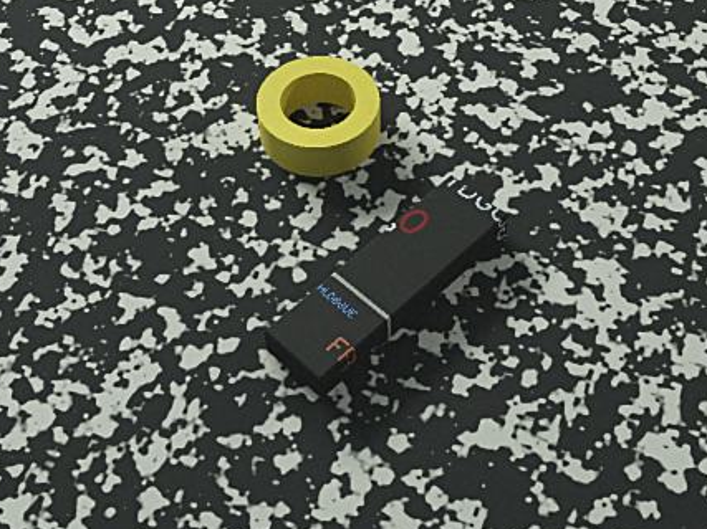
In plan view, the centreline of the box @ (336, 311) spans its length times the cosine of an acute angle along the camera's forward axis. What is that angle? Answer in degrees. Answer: Approx. 47 deg
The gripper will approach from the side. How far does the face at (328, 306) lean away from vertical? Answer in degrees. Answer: Approx. 90 deg
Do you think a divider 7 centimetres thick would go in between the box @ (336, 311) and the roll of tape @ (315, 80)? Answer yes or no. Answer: No
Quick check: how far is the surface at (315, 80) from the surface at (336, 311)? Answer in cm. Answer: Approx. 12 centimetres
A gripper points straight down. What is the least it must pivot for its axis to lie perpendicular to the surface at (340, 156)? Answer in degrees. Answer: Approx. 90 deg
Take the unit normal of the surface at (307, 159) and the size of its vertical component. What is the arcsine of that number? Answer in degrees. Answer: Approx. 0 deg
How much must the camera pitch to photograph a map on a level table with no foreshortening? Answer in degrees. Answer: Approx. 35 deg
